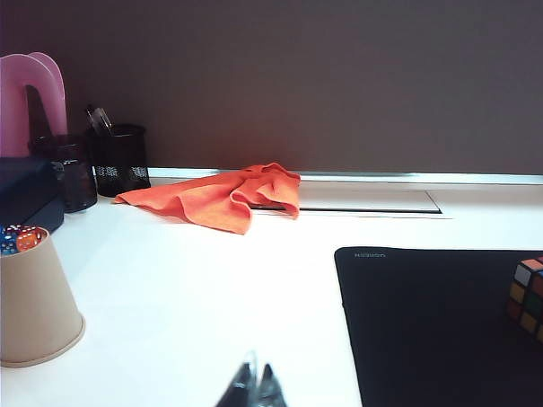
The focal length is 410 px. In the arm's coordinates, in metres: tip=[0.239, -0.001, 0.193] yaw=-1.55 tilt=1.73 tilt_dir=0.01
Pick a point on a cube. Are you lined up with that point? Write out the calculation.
Cube: at (542, 301)
Going straight down, the gripper lands: below the picture
Gap right in the picture ≈ 0.215 m
Gap up in the picture ≈ 0.225 m
Picture right, in the arm's axes = (cos(yaw), sin(yaw)) = (cos(-1.55), sin(-1.55)) = (0.021, -1.000)
Picture up, in the arm's axes = (-sin(yaw), cos(yaw)) = (1.000, 0.021)
Move = gap right × picture right + gap up × picture up = 0.215 × (0.021, -1.000) + 0.225 × (1.000, 0.021) = (0.230, -0.210) m
Target = tip + move = (0.239, -0.001) + (0.230, -0.210) = (0.469, -0.211) m
Distance to move = √(0.230² + (-0.210)²) = 0.311 m
Lined up (within 0.02 m)? 0.311 ≥ 0.02, so no
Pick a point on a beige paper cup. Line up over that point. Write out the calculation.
Beige paper cup: at (33, 301)
Going straight down, the gripper lands: below the picture
Gap right in the picture ≈ -0.200 m
Gap up in the picture ≈ 0.203 m
Picture right, in the arm's axes = (cos(yaw), sin(yaw)) = (cos(-1.55), sin(-1.55)) = (0.021, -1.000)
Picture up, in the arm's axes = (-sin(yaw), cos(yaw)) = (1.000, 0.021)
Move = gap right × picture right + gap up × picture up = -0.200 × (0.021, -1.000) + 0.203 × (1.000, 0.021) = (0.199, 0.204) m
Target = tip + move = (0.239, -0.001) + (0.199, 0.204) = (0.438, 0.203) m
Distance to move = √(0.199² + 0.204²) = 0.285 m
Lined up already (within 0.02 m)? 0.285 ≥ 0.02, so no
